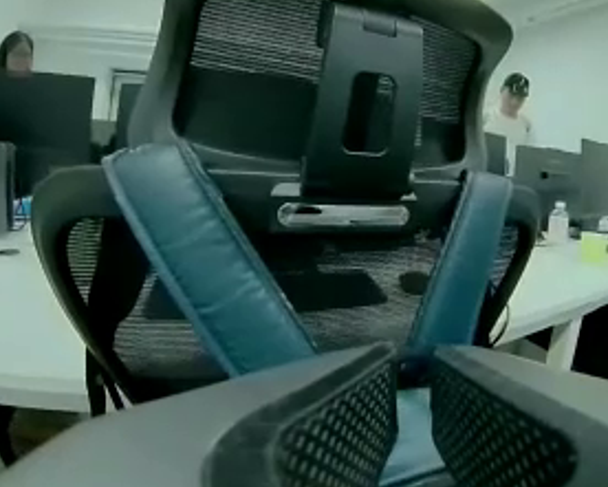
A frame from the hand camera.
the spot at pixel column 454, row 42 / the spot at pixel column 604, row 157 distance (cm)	135.8
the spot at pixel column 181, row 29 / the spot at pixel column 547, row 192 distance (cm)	140.9
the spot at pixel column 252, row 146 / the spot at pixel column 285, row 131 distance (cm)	2.8
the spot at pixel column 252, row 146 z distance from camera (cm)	25.1
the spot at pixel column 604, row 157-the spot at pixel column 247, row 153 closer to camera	spot at pixel column 247, row 153
